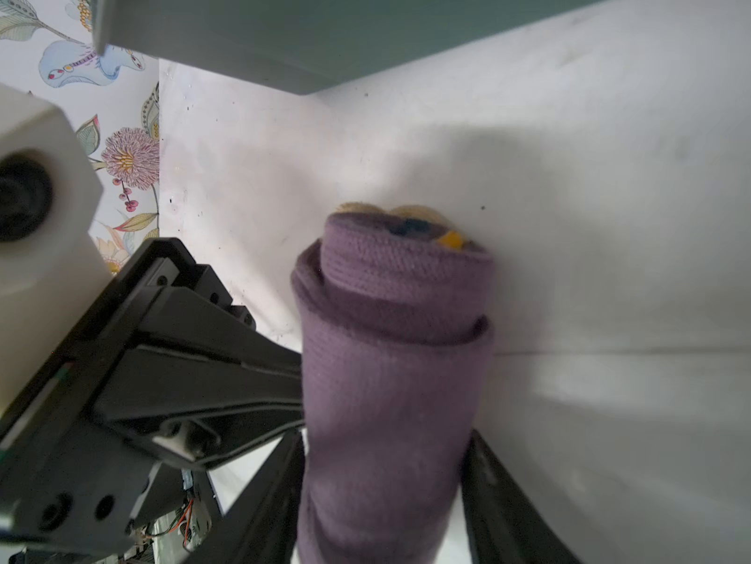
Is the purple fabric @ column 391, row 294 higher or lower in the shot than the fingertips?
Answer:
The purple fabric @ column 391, row 294 is higher in the shot.
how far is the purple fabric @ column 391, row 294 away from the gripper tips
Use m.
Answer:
Close to 0.05 m.
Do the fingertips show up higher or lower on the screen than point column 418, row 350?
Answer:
The fingertips are lower in the photo.
